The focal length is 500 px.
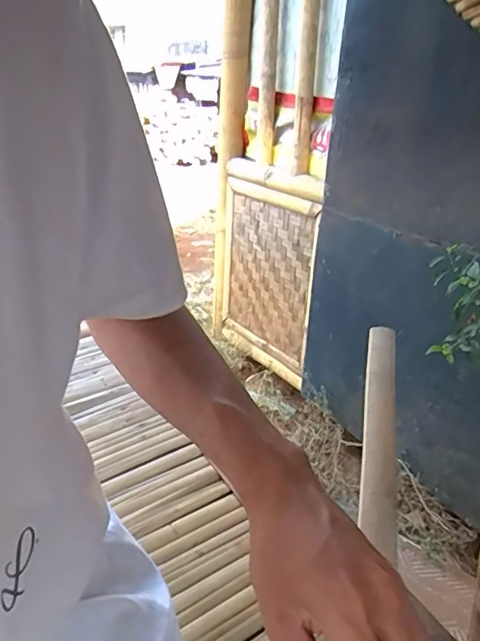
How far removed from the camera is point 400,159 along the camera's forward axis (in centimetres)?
117.8

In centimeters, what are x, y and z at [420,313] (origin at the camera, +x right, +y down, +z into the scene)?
(40.3, -1.5, 111.8)

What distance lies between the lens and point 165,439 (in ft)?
2.026

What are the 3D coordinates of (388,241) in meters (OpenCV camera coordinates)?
(0.345, -0.183, 1.159)

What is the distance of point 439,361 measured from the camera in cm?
113.2

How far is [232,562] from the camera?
472 millimetres

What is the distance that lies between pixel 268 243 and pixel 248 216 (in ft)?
0.417

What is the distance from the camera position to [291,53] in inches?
54.64

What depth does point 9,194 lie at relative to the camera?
0.187 meters

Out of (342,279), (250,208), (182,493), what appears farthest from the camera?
(250,208)

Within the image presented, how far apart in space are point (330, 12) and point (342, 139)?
1.008 ft

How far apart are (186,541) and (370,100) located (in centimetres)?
103.4

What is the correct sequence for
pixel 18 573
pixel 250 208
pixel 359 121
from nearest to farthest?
pixel 18 573 → pixel 359 121 → pixel 250 208

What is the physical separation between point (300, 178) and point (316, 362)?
20.96 inches

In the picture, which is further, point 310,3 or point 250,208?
point 250,208

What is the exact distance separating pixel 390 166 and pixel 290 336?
1.956 ft

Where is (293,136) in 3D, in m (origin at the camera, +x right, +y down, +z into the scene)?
(0.154, -0.532, 1.448)

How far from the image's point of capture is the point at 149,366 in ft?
1.201

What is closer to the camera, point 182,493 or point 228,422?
point 228,422

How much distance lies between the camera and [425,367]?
117.9 cm

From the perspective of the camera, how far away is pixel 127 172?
246 mm

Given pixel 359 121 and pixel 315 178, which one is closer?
pixel 359 121

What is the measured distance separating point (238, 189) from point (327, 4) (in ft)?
1.899
